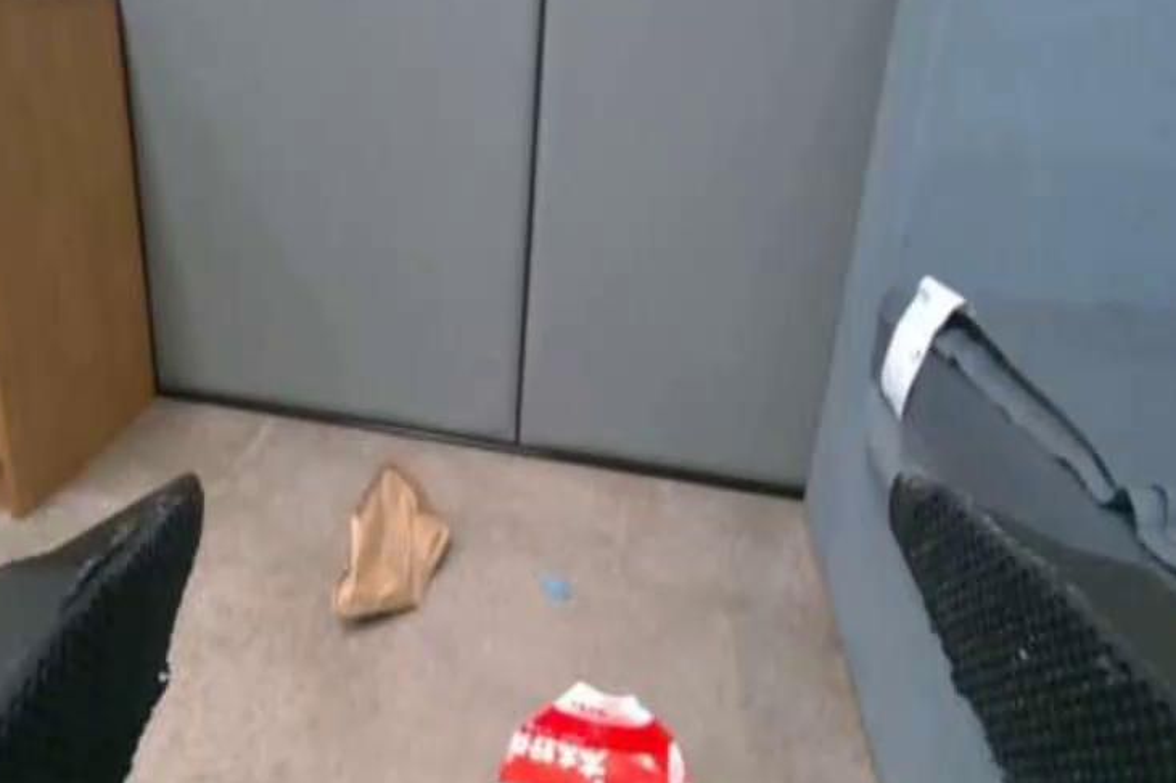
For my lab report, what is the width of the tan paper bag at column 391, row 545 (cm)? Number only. 11.3
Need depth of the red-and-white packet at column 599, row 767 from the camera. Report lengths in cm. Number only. 68.0
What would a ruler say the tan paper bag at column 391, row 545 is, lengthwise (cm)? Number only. 17.2
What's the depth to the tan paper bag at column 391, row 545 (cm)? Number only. 93.1
